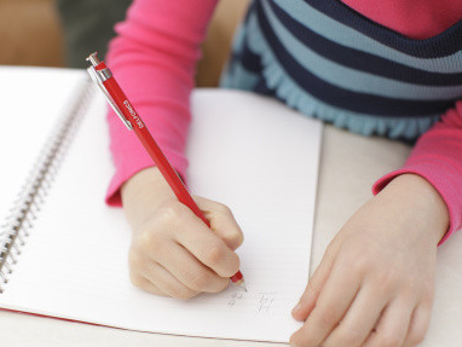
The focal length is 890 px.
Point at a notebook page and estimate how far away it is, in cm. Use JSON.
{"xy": [223, 172], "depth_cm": 49.0}
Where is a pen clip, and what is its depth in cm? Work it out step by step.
Location: (107, 93)
Endpoints: (91, 67), (130, 129)
Apparent span = sqrt((130 - 91)^2 + (129 - 67)^2) = 73 px
Real span: about 3.3 cm
Distance from the camera = focal length * real span / apparent span = 890 * 3.3 / 73 = 40.2 cm
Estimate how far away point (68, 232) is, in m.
0.461
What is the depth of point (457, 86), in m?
0.472
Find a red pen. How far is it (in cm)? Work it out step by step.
Location: (144, 137)
Endpoints: (88, 57), (246, 289)
Apparent span = sqrt((246 - 88)^2 + (289 - 57)^2) = 281 px
Real span: about 12.9 cm
Distance from the camera = focal length * real span / apparent span = 890 * 12.9 / 281 = 40.9 cm
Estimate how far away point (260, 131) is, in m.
0.520
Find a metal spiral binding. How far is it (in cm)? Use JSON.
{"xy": [30, 197], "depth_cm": 48.0}
